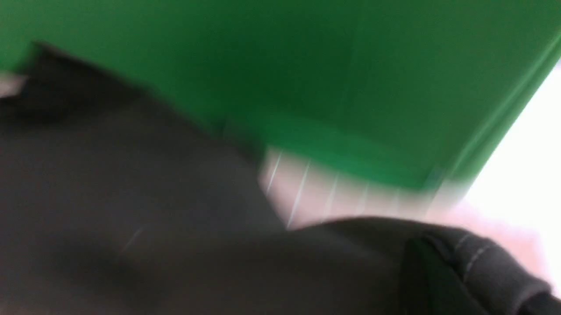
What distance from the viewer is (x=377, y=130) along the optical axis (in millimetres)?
571

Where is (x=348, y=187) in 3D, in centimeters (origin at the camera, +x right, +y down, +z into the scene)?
(9.9, 3.8, 65.0)

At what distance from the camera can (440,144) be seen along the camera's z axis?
56.3 centimetres

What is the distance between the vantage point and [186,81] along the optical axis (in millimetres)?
595

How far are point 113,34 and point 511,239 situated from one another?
669mm

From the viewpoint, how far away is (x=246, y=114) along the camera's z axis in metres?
0.61

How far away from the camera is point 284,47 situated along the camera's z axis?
1.688 feet

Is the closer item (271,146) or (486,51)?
(486,51)

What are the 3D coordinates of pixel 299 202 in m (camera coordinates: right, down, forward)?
(0.018, 0.059, 0.623)

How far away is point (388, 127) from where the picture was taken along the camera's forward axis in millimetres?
562

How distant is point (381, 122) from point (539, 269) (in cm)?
32.4

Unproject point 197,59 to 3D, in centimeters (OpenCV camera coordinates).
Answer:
(-12.8, -14.9, 56.2)

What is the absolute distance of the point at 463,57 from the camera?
1.536ft

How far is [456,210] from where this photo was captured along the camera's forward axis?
25.44 inches

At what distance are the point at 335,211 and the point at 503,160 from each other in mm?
345

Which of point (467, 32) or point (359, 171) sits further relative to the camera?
point (359, 171)

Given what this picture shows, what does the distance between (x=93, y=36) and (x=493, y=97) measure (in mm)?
554

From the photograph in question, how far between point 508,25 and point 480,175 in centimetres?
33.0

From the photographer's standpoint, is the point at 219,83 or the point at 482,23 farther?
the point at 219,83

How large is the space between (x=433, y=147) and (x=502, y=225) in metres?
0.19

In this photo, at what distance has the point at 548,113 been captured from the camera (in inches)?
31.29
